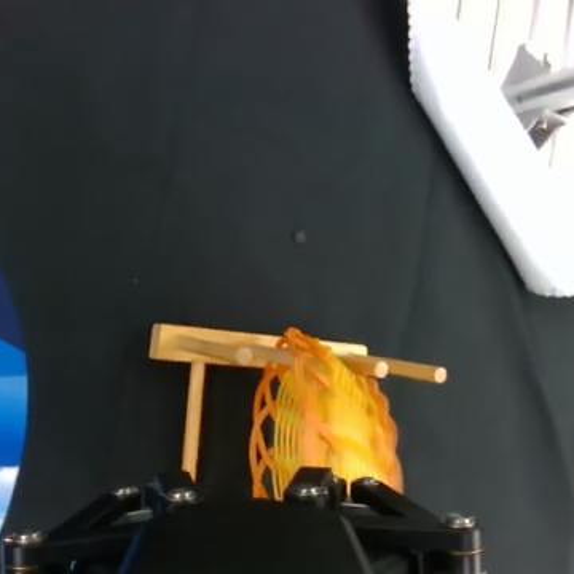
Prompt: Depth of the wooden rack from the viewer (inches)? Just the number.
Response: 16.2

